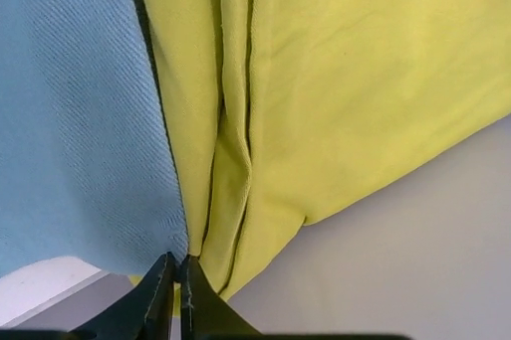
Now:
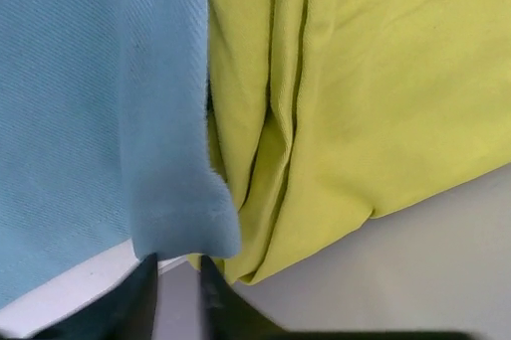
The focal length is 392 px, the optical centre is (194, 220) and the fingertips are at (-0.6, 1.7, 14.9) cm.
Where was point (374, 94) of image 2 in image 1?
[302, 115]
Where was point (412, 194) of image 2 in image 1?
[339, 203]
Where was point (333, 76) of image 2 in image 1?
[271, 100]
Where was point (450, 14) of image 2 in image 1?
[357, 42]
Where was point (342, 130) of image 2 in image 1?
[279, 150]
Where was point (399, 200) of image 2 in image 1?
[327, 208]
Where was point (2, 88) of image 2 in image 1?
out of view
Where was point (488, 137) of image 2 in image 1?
[395, 148]
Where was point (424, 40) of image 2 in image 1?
[338, 65]
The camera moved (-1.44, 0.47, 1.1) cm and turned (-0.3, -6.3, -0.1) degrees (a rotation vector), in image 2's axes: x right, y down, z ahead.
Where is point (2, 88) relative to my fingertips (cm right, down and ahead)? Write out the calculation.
Match in image 1: out of view, so can't triangulate
Estimated depth ~ 14.3 cm
Right of the camera = (x - centre x) * depth / focal length = (2 - 194) * 14.3 / 392 = -7.0 cm
Down from the camera = (y - centre y) * depth / focal length = (88 - 220) * 14.3 / 392 = -4.8 cm
Offset = (right, down, depth) - fingertips = (-7.0, -4.8, 14.3) - (-0.6, 1.7, 14.9) = (-6.4, -6.5, -0.6) cm
Is that point where the fingertips would close? no
